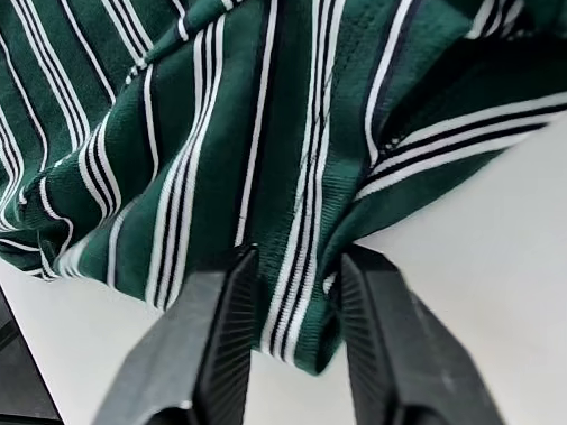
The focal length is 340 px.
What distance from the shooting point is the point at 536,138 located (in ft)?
0.249

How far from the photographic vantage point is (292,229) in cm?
10.1

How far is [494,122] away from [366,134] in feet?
0.097

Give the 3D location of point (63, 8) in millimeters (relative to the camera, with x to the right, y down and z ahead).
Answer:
(-83, -77, 138)

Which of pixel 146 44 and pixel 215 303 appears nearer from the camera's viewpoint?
pixel 215 303

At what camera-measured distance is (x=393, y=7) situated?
0.263ft

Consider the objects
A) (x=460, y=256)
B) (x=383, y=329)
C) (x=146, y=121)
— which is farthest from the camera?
(x=146, y=121)

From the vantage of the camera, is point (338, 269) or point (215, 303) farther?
point (338, 269)

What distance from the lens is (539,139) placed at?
7.5 centimetres

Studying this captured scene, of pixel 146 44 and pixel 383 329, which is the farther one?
pixel 146 44

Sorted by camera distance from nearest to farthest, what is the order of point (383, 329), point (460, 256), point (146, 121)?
1. point (383, 329)
2. point (460, 256)
3. point (146, 121)

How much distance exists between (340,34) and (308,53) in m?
0.011

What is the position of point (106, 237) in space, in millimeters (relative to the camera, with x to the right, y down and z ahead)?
(-63, 9, 126)

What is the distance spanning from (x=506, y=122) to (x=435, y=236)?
0.031 metres

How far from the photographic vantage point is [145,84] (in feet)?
0.377

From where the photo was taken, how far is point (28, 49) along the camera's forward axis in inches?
5.92

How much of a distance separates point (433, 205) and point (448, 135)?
0.017 meters

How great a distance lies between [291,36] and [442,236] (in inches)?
2.67

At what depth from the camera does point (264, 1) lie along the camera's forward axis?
0.098m

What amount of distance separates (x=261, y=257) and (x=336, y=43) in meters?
0.063

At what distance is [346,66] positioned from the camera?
8.9 cm

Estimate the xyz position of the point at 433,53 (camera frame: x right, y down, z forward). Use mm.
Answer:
(35, -36, 79)

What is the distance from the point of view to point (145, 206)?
4.66 inches
